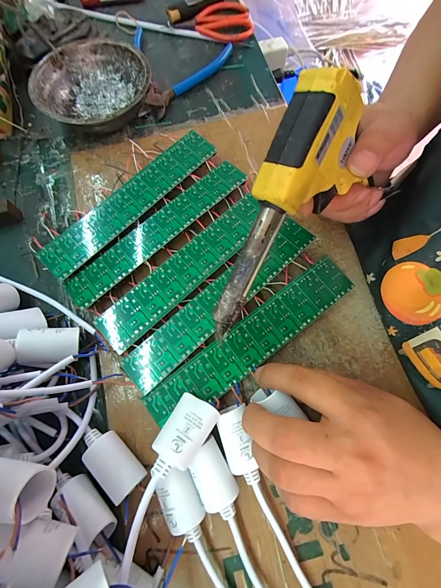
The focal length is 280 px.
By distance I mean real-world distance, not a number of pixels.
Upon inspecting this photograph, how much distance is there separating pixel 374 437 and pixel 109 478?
7.04 inches

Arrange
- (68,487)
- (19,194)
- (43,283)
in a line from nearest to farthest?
(68,487), (43,283), (19,194)

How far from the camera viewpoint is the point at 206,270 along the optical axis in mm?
258

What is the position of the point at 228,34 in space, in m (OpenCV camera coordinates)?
(0.010, -0.343, 0.375)

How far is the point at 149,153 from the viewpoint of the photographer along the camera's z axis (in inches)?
12.48

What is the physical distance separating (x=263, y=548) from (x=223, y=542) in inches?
1.16

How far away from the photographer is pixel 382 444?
16.1cm

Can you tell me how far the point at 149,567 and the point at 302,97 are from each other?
1.076 ft

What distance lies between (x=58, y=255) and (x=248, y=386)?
20.8 centimetres

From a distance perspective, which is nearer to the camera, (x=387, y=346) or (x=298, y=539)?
(x=298, y=539)

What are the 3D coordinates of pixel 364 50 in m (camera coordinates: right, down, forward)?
(0.771, -1.306, 1.527)

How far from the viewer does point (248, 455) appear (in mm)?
202

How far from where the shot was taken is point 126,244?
268 millimetres

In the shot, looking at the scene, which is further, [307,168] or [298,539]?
[298,539]

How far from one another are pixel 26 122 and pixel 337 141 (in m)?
0.357

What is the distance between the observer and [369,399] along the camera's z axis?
0.175 meters

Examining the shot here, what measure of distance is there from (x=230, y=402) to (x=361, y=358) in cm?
12.1

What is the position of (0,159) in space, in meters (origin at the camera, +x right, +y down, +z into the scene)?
(-0.251, -0.153, 0.324)

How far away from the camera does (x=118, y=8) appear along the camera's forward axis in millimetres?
396

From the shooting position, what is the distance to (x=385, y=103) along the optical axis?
251 millimetres

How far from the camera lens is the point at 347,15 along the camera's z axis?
1.696 metres

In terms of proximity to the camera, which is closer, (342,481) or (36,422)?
(342,481)

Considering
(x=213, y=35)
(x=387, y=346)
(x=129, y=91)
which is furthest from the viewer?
(x=213, y=35)
